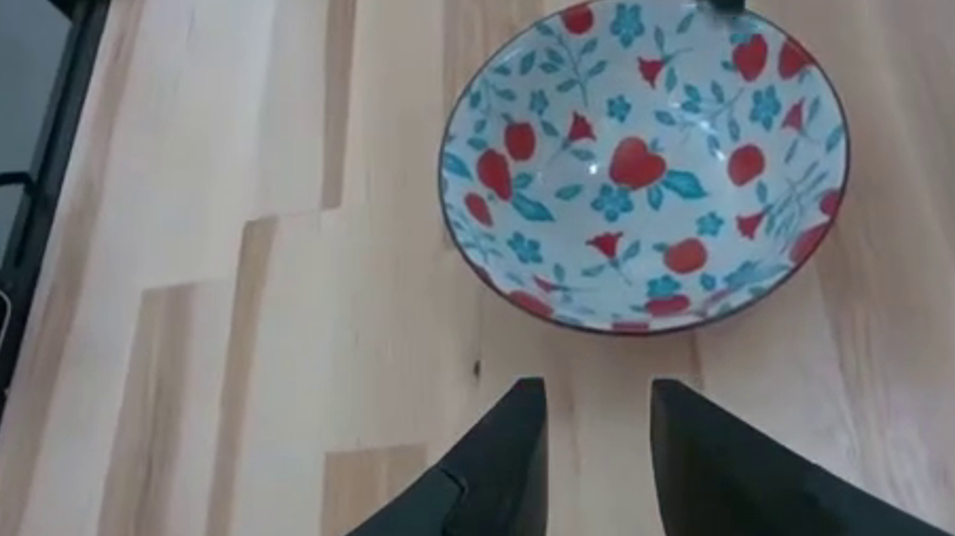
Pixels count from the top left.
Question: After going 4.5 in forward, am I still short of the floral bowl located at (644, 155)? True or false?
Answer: True.

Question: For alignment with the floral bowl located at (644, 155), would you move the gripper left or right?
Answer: Easy: right.

